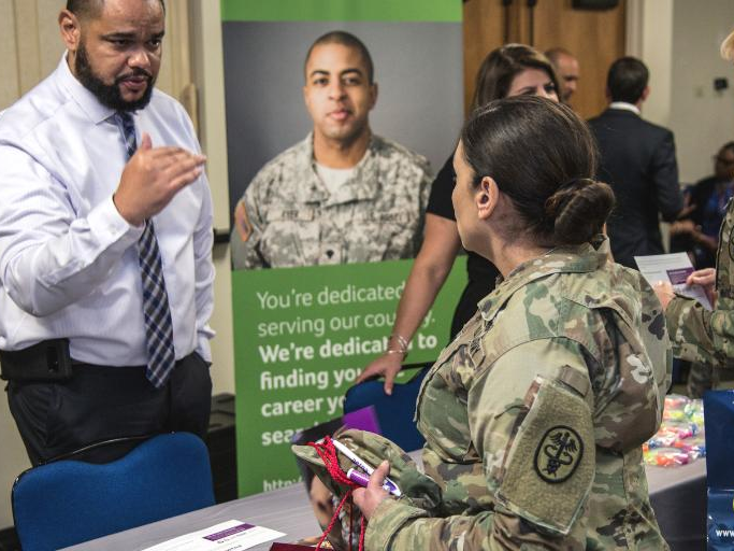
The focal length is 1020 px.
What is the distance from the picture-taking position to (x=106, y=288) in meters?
2.34

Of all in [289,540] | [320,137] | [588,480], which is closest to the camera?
[588,480]

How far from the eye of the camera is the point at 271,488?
11.0ft

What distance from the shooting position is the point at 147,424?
7.94ft

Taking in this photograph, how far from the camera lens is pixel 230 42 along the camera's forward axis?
3140mm

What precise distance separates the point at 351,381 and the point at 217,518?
1461 millimetres

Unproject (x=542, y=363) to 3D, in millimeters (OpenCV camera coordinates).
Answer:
(213, 107, 1231)

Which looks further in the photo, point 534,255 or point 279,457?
point 279,457

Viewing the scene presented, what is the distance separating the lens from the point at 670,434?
8.01ft

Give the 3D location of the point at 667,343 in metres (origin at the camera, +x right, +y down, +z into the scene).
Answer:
(0.43, 0.10, 1.45)

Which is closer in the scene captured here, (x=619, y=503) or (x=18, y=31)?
(x=619, y=503)

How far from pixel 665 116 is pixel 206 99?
3.09m

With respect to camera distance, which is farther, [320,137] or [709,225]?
[709,225]

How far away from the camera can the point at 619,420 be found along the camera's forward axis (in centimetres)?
131

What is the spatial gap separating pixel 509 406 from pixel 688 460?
4.12 ft

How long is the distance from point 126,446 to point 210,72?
2.43 meters

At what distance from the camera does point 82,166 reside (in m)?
2.34

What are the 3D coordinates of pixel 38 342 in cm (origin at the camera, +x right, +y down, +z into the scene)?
(-74, 15, 231)

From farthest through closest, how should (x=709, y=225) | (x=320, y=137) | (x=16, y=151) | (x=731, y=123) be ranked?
(x=731, y=123) → (x=709, y=225) → (x=320, y=137) → (x=16, y=151)

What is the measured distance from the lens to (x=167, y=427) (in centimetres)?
249

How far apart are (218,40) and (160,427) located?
2.23 metres

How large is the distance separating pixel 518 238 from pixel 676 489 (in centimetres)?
105

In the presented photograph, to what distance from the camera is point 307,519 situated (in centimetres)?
200
